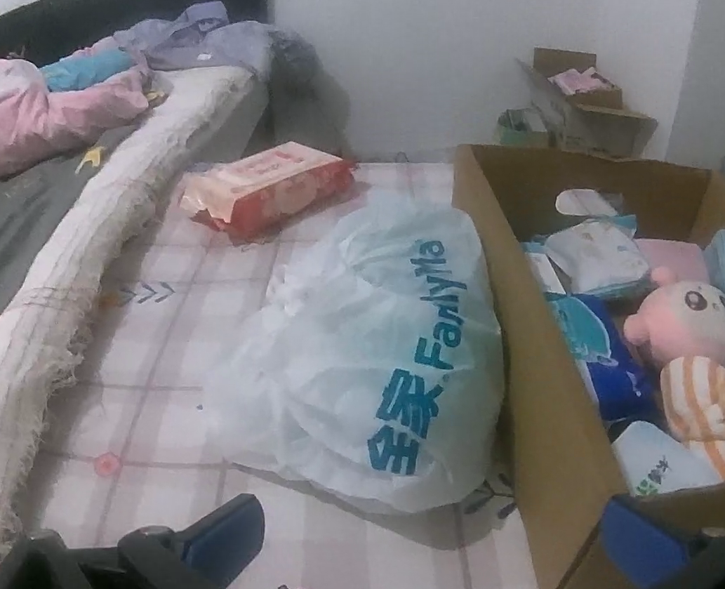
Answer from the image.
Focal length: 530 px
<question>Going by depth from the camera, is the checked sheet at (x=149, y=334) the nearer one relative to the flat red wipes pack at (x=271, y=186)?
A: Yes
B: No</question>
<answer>A</answer>
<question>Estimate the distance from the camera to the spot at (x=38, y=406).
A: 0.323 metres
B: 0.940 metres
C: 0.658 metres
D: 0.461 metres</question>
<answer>A</answer>
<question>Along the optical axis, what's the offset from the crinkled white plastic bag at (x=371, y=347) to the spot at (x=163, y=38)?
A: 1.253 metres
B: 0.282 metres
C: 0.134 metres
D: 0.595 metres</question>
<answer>A</answer>
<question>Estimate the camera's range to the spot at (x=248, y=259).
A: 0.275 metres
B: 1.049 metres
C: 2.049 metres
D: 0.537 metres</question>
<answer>D</answer>
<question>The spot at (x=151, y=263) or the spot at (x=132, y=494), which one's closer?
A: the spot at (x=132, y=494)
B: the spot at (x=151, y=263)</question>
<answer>A</answer>
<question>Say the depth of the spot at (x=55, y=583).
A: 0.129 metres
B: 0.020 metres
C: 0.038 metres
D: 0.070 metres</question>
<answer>D</answer>
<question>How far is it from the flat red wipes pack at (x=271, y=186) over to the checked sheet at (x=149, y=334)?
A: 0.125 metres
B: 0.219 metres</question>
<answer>B</answer>
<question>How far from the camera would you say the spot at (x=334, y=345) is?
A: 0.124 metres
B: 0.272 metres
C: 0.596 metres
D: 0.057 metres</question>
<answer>B</answer>
